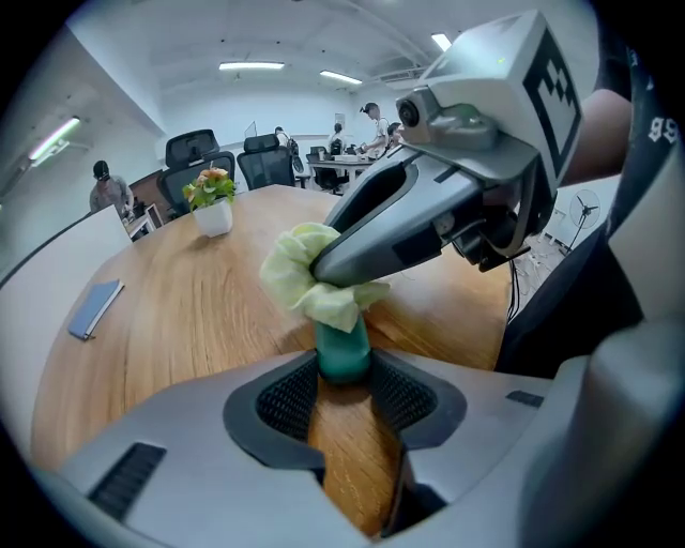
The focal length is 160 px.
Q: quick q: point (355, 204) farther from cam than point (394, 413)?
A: Yes
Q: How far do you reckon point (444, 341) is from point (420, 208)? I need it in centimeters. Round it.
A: In the real scene, point (444, 341) and point (420, 208) are separated by 11 cm, point to point.
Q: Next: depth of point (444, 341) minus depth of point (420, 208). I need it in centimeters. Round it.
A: Depth-wise, point (444, 341) exceeds point (420, 208) by 4 cm.
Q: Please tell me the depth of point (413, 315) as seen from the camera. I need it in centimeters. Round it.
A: The range from the camera to point (413, 315) is 14 cm.
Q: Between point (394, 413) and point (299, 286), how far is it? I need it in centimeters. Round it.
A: The 3D distance between point (299, 286) and point (394, 413) comes to 10 cm.
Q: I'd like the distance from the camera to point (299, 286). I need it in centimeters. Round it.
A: From the lens, point (299, 286) is about 11 cm away.
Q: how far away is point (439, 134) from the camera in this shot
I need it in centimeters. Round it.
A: The camera depth at point (439, 134) is 8 cm.
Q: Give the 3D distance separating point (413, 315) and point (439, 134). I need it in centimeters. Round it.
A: From point (413, 315) to point (439, 134) it is 15 cm.
